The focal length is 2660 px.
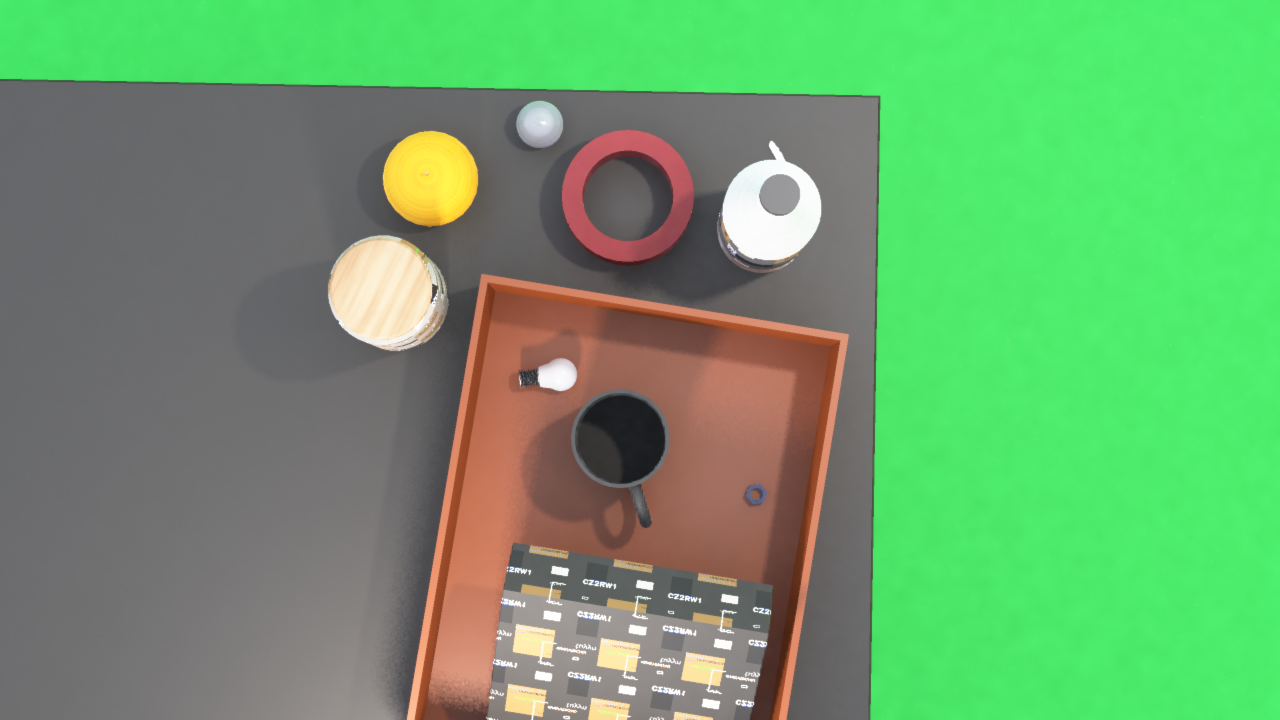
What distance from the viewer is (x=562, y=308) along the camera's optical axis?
226.4 cm

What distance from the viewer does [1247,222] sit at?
290.7 centimetres

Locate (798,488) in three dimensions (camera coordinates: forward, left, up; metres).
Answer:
(2.259, -0.134, -0.109)

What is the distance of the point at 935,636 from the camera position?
2891mm

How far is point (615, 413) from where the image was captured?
2257mm

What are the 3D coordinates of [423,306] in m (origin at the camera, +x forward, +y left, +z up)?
(2.113, 0.172, 0.042)

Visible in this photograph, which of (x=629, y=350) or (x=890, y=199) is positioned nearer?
(x=629, y=350)

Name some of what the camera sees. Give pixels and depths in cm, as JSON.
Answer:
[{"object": "jar", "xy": [388, 293], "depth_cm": 211.3}, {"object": "bulb", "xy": [550, 375], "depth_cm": 223.7}]

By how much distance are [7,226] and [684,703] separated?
27.73 inches

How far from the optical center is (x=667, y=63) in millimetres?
2913

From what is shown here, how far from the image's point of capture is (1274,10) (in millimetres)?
2916

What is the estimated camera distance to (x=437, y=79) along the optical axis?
2913 millimetres

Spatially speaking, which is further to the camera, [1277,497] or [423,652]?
[1277,497]

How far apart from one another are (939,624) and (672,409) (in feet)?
2.43

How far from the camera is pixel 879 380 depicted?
2901 mm

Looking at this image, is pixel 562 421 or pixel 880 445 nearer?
pixel 562 421

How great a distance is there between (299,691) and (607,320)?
0.41 m

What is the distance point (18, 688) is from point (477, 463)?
0.43 meters
